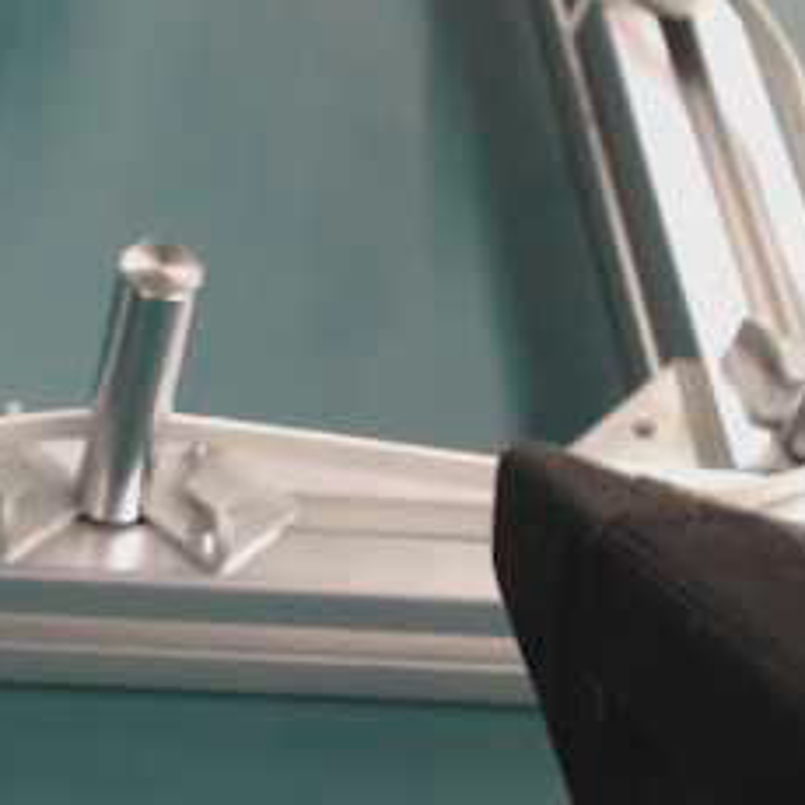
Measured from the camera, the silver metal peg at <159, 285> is 313 mm away.
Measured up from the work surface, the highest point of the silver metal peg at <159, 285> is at 83 mm.
